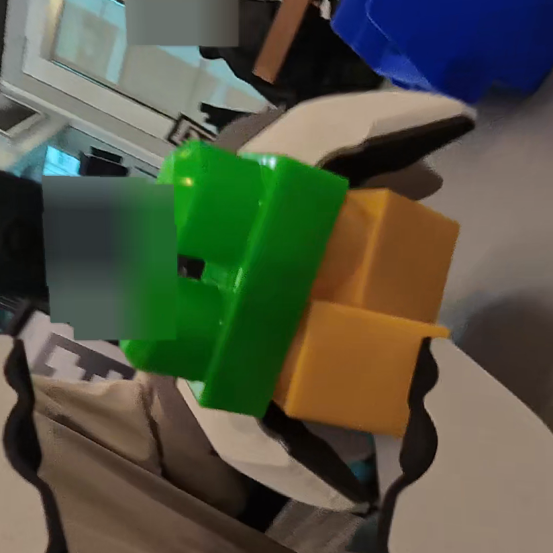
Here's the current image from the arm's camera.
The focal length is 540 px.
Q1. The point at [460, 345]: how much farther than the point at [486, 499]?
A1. About 18.9 cm.

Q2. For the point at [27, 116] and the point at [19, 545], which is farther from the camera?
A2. The point at [27, 116].

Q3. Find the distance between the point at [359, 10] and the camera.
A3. About 49.1 cm.

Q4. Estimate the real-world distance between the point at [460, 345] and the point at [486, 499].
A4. About 19.7 cm.

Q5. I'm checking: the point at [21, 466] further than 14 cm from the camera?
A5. No.

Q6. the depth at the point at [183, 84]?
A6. About 531.0 cm.

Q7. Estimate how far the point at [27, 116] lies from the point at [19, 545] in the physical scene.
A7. About 550.5 cm.

